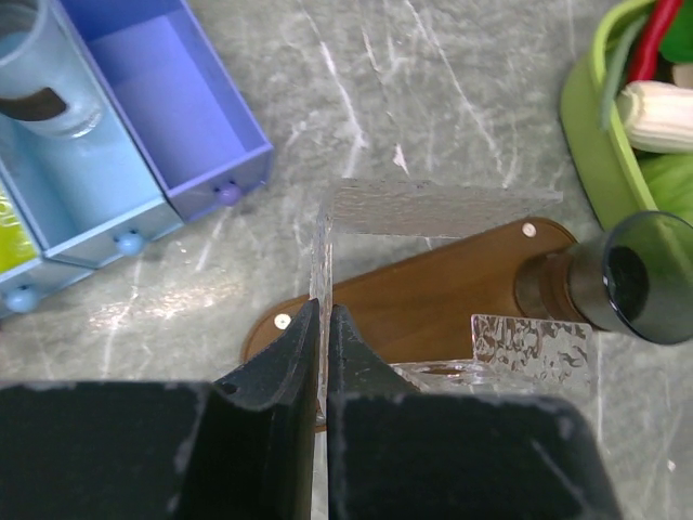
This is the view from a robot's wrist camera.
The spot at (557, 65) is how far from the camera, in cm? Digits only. 42.3
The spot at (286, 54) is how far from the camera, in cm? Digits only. 36.9
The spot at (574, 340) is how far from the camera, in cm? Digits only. 15.9
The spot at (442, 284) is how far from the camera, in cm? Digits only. 34.5
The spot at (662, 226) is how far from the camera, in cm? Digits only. 26.9
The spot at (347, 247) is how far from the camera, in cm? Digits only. 36.0
